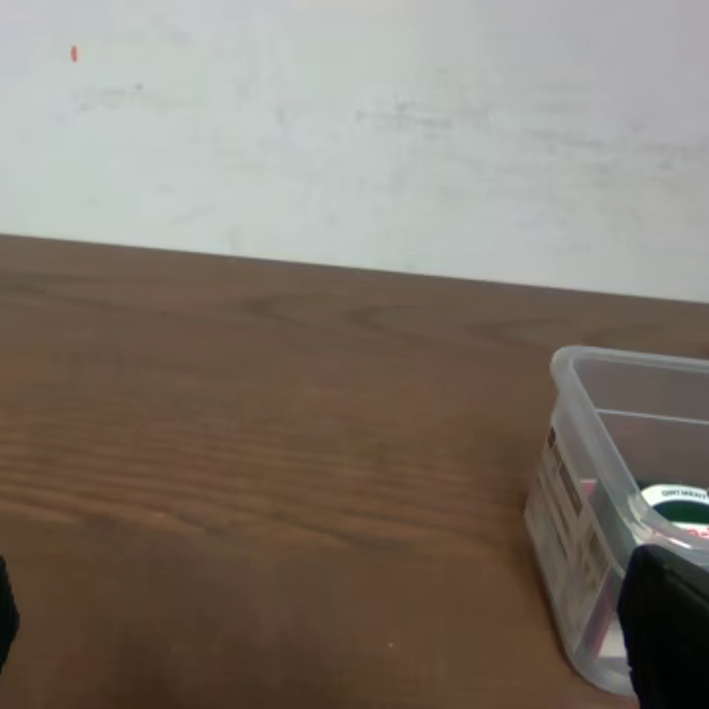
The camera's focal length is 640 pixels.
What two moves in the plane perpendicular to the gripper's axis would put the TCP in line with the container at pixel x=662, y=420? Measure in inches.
Right 7.3 inches; down 4.0 inches.

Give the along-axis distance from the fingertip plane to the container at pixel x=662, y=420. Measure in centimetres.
About 20.9 centimetres.

